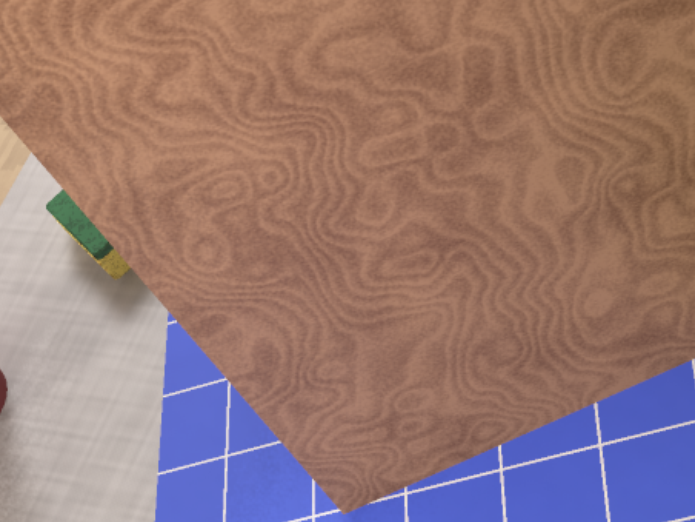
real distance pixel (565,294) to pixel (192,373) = 24.3 centimetres.
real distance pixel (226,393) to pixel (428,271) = 21.0 centimetres.
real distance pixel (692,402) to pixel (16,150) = 178.7 centimetres.
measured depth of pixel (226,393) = 91.7 centimetres.
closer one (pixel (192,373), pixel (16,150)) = Pixel (192,373).
